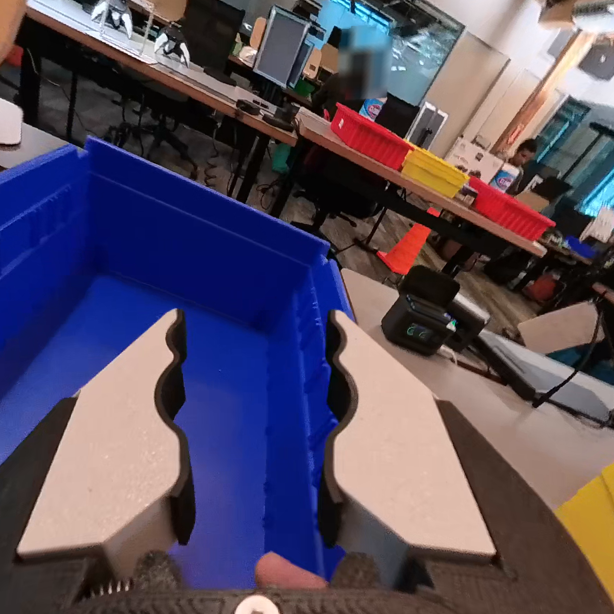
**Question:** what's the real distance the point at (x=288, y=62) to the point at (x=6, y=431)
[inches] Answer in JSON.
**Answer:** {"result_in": 101.6}

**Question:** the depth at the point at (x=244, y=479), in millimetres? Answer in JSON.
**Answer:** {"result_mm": 235}

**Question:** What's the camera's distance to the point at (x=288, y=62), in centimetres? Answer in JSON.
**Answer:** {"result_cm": 235.1}

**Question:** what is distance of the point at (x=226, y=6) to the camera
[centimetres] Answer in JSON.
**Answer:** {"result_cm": 280.2}

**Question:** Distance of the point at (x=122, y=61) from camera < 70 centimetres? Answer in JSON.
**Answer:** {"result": false}

